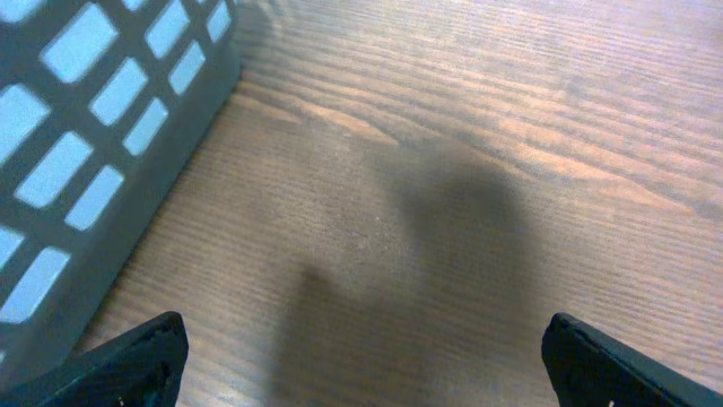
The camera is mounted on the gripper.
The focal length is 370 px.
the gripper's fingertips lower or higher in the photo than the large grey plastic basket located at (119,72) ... lower
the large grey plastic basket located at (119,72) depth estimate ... 13.7 cm
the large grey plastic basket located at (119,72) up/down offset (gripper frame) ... 5.7 cm up
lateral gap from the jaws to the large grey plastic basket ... 9.2 cm to the left
